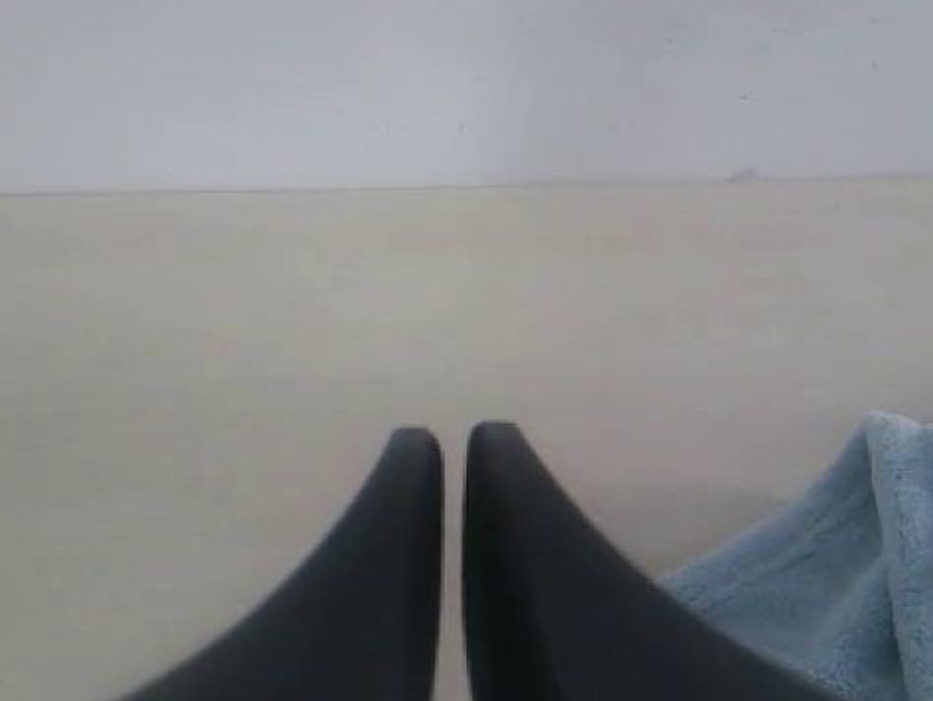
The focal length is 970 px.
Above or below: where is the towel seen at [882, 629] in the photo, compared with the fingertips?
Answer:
below
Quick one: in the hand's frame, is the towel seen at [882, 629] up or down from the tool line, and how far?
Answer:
down 6.7 inches
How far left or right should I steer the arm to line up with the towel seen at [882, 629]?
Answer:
right 6.1 inches
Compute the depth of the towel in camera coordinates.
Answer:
13.9 inches
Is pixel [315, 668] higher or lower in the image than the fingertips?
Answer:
lower
